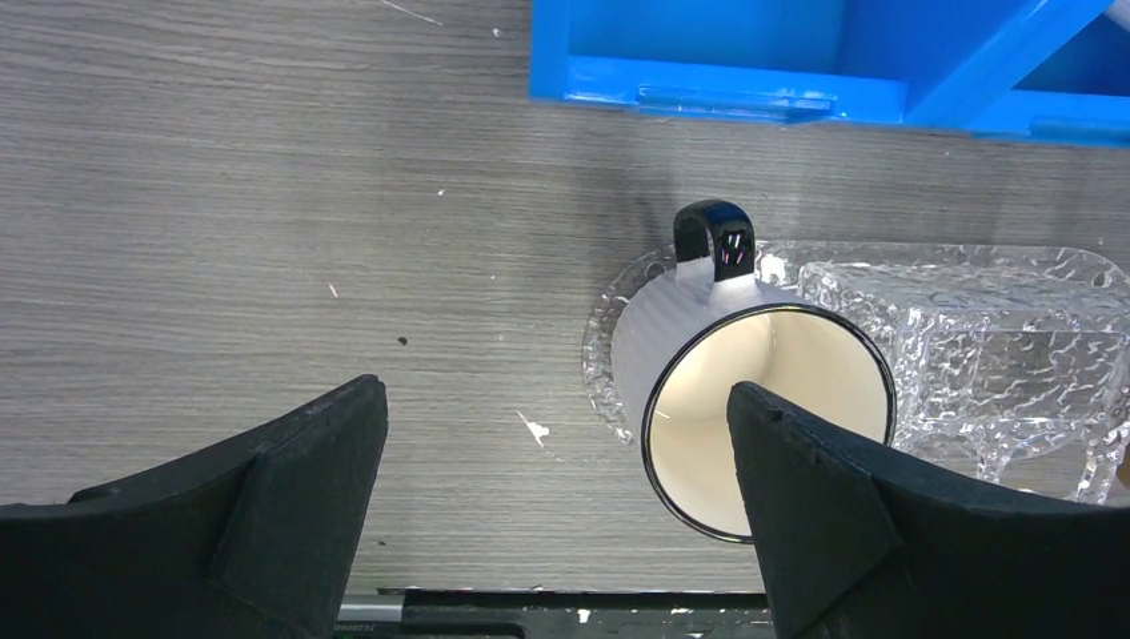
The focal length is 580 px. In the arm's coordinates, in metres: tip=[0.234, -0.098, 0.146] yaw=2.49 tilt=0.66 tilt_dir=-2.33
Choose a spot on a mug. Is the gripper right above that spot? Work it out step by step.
Mug: pixel (829, 376)
Spot straight below the gripper: (536, 301)
Offset right in the image ≈ 0.106 m
Offset up in the image ≈ -0.016 m
Image right, in the arm's axes = (cos(yaw), sin(yaw)) = (cos(2.49), sin(2.49)) = (-0.795, 0.606)
Image up, in the arm's axes = (-sin(yaw), cos(yaw)) = (-0.606, -0.795)
Move = offset right × image right + offset up × image up = 0.106 × (-0.795, 0.606) + (-0.016) × (-0.606, -0.795) = (-0.075, 0.077) m
Target = tip + move = (0.234, -0.098) + (-0.075, 0.077) = (0.159, -0.021) m
Length of the move = √((-0.075)² + 0.077²) = 0.107 m
Lined up (within 0.02 m)? 0.107 ≥ 0.02, so no
